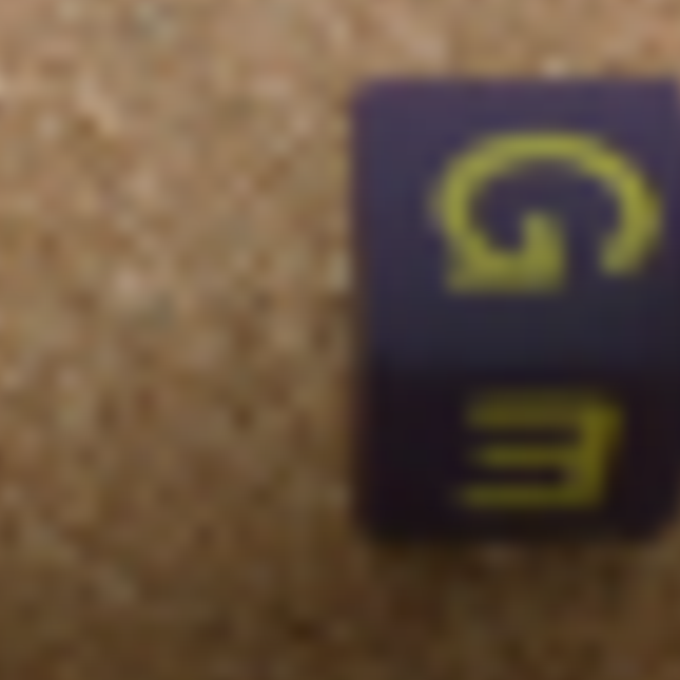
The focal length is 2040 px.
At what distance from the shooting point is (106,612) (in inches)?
8.36

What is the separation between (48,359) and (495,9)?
75 millimetres

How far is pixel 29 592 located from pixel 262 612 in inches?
0.95

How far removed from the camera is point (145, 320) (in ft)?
0.759

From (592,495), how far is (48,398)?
0.200 ft

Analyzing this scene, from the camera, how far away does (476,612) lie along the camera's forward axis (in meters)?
0.213

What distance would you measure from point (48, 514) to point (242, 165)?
5.1cm

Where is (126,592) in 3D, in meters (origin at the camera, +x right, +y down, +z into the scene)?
(-0.022, 0.026, 0.213)

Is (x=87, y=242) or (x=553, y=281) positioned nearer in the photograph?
(x=553, y=281)

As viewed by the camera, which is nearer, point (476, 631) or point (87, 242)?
point (476, 631)

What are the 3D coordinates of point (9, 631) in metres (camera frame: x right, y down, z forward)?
(-0.034, 0.030, 0.211)

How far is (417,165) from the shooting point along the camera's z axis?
0.199 metres

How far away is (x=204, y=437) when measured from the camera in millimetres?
223

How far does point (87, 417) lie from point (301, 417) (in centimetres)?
2.3

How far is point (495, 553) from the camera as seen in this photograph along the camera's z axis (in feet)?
0.711

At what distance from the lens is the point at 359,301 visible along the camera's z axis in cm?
19.4

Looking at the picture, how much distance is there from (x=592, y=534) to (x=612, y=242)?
1.41 inches

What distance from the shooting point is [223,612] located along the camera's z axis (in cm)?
21.3

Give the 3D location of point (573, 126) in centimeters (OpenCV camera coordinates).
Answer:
(2.3, -2.1, 20.2)

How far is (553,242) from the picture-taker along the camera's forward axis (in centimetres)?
19.5
